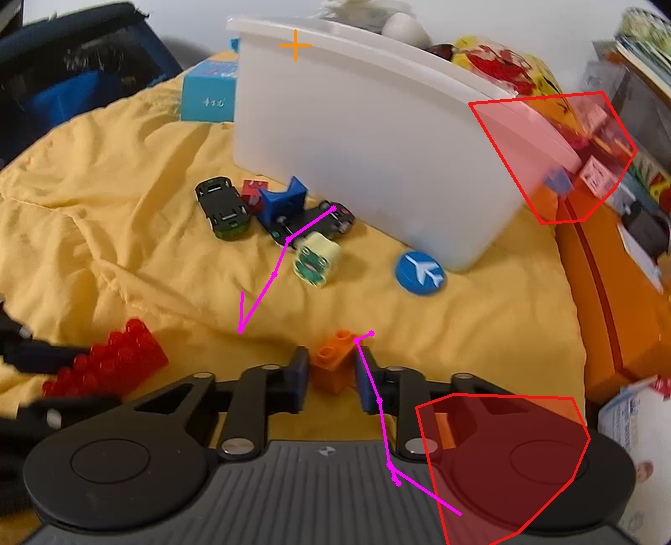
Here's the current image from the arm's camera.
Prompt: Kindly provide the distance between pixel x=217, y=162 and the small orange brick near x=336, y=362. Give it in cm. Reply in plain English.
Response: Looks like 21.4 centimeters.

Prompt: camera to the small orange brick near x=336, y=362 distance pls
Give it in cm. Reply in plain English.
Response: 14.9 centimeters from the camera.

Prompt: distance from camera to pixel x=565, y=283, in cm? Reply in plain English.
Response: 27.8 centimeters or so.

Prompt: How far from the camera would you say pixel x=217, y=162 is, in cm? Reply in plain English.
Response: 25.8 centimeters from the camera.

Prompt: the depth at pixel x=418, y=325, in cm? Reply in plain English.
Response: Approximately 20.3 centimeters.

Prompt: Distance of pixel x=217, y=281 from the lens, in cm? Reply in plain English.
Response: Estimated at 18.7 centimeters.

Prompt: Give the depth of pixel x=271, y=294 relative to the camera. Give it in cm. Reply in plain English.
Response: The camera is 19.2 centimeters from pixel x=271, y=294.

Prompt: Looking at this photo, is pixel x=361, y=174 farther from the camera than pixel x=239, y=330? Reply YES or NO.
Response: YES.

